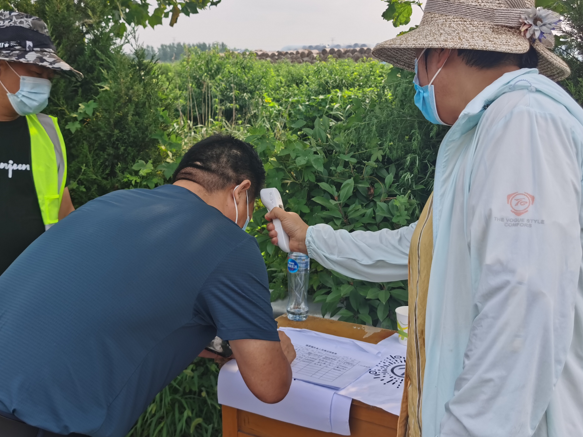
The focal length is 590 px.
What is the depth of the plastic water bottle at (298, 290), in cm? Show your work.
Opposite edges: (298, 252), (297, 320)
Real span ≈ 35.2 cm
Apparent span = √((298 - 297)² + (320 - 252)²) = 68 px
Depth = focal length × real span / apparent span = 590 × 35.2 / 68 = 305.4 cm
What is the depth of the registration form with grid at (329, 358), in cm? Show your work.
Opposite edges: (278, 329), (379, 352)
Real span ≈ 40.7 cm
Apparent span = √((379 - 278)² + (352 - 329)²) = 104 px
Depth = focal length × real span / apparent span = 590 × 40.7 / 104 = 230.9 cm
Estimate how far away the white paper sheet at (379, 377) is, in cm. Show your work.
Opposite edges: (395, 333), (368, 404)
Real span ≈ 26.6 cm
Apparent span = √((395 - 368)² + (404 - 333)²) = 76 px
Depth = focal length × real span / apparent span = 590 × 26.6 / 76 = 206.5 cm
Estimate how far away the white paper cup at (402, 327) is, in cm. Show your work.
Opposite edges: (402, 305), (402, 343)
Real span ≈ 15.3 cm
Apparent span = 343 - 305 = 38 px
Depth = focal length × real span / apparent span = 590 × 15.3 / 38 = 237.6 cm
